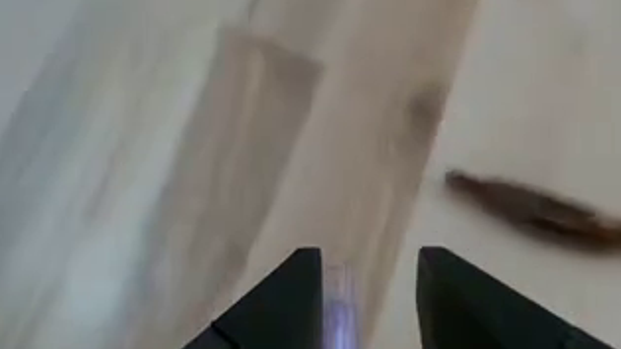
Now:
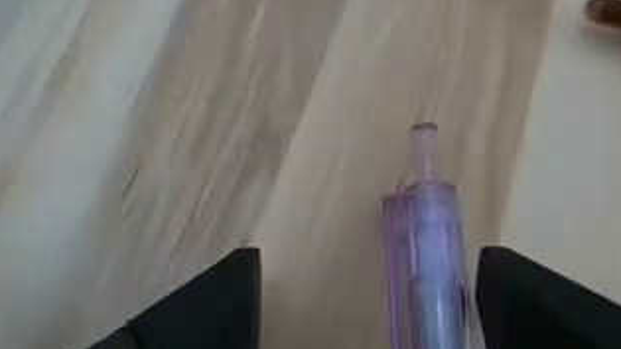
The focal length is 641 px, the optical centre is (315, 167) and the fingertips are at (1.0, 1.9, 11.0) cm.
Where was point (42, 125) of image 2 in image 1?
[84, 238]
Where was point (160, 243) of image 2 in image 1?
[167, 322]
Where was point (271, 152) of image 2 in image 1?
[237, 262]
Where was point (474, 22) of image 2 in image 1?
[373, 177]
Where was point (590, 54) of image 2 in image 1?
[446, 207]
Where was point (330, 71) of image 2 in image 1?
[277, 206]
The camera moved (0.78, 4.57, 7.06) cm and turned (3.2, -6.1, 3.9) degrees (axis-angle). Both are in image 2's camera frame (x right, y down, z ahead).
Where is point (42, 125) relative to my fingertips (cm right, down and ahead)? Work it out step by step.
Match in image 1: (84, 238)
Lens distortion: small
Corrected for the turn = (84, 238) rotated by (-3.2, 6.1, -3.9) degrees = (163, 285)
Disparity in y = 285 - 125 = 160 px
Pixels from centre = 285 - 167 = 118 px
Depth = (focal length * move down - pixels from centre * move ahead) / disparity = (641 * 4.57 - 118 * 7.06) / 160 = (2929.37 - 833.08) / 160 = 2096.29 / 160 = 13.1 cm
Right of the camera = (x - centre x) * depth / focal length = (42 - 315) * 13.1 / 641 = -5.6 cm
Down from the camera = (y - centre y) * depth / focal length = (125 - 167) * 13.1 / 641 = -0.9 cm
From the fingertips = (right, down, depth) - fingertips = (-5.6, -0.9, 13.1) - (1.0, 1.9, 11.0) = (-6.6, -2.8, 2.1) cm
Would closing now pinch that exact spot? no
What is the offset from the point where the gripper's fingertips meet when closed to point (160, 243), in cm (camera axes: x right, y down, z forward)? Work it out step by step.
Match in image 1: (167, 322)
Lens distortion: small
Corrected for the turn = (167, 322) rotated by (-3.2, 6.1, -3.9) degrees = (248, 365)
Disparity in y = 365 - 243 = 122 px
Pixels from centre = 365 - 167 = 198 px
Depth = (focal length * move down - pixels from centre * move ahead) / disparity = (641 * 4.57 - 198 * 7.06) / 122 = (2929.37 - 1397.88) / 122 = 1531.49 / 122 = 12.6 cm
Right of the camera = (x - centre x) * depth / focal length = (160 - 315) * 12.6 / 641 = -3.0 cm
Down from the camera = (y - centre y) * depth / focal length = (243 - 167) * 12.6 / 641 = 1.5 cm
From the fingertips = (right, down, depth) - fingertips = (-3.0, 1.5, 12.6) - (1.0, 1.9, 11.0) = (-4.0, -0.4, 1.6) cm
Would closing now pinch that exact spot? no
